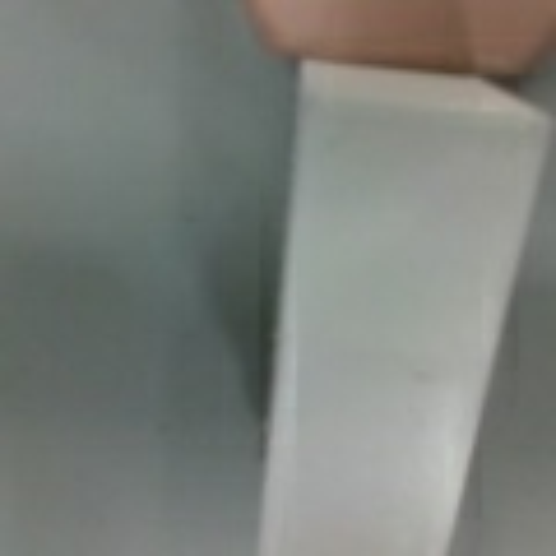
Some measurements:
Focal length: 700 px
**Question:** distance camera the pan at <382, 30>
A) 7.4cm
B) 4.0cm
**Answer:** A

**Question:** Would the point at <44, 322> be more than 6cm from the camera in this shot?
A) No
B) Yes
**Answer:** B

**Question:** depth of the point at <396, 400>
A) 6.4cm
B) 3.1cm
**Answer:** A

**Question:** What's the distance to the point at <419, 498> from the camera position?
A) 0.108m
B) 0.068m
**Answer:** B

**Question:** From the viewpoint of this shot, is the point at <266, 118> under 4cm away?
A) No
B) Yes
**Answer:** A

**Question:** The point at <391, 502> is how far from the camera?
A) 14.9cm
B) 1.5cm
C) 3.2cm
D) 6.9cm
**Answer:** D

